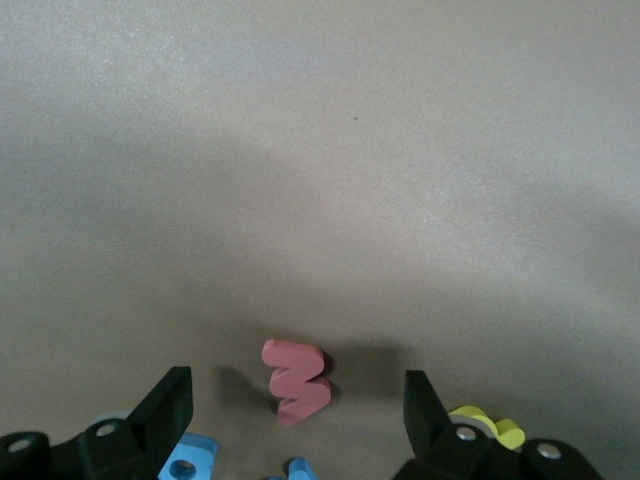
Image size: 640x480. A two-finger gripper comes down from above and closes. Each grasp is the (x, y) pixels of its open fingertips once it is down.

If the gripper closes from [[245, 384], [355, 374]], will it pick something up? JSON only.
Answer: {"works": true}

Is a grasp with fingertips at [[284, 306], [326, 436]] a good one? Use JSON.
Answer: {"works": true}

